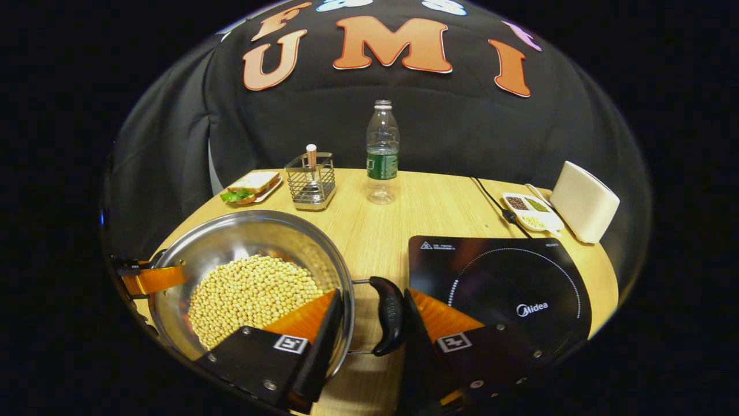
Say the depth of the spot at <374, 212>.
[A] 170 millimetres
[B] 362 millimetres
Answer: B
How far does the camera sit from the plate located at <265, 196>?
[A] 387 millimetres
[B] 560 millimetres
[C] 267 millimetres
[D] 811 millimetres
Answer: A
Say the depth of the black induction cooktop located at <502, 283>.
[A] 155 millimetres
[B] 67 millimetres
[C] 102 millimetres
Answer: A
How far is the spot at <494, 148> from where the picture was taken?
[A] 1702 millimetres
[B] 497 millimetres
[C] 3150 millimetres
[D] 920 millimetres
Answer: B
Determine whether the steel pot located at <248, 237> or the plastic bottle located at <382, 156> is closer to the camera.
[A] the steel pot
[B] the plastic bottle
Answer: A
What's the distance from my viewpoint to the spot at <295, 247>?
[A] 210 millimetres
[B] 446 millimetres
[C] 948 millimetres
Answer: A
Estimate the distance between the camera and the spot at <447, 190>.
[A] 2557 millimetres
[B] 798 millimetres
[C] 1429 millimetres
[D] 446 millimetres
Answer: D
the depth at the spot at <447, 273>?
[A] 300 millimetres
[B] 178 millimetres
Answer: B
